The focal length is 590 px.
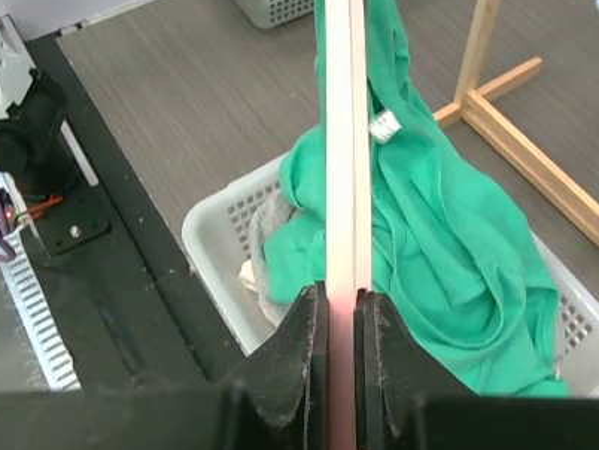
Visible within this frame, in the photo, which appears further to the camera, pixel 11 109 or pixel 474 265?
pixel 11 109

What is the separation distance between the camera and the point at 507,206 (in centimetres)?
40.9

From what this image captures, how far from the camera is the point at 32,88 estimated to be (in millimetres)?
582

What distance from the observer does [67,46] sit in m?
0.831

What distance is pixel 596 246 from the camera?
61.5 centimetres

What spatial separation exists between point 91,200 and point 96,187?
2.2 centimetres

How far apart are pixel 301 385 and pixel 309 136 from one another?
47.7 cm

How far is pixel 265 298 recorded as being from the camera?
0.525 m

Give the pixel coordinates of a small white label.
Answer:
(383, 130)

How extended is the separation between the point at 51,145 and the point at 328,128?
537mm

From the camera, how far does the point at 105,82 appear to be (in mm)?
790

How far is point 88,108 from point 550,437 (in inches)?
31.79

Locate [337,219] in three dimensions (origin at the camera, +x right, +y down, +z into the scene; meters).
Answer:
(0.009, -0.001, 0.141)

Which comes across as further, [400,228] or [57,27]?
[57,27]

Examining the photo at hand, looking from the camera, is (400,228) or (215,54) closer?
(400,228)

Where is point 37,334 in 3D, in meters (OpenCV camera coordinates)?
(-0.260, 0.110, 0.611)

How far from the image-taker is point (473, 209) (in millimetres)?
399

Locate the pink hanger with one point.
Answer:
[338,97]

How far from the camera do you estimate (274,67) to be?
78.7cm
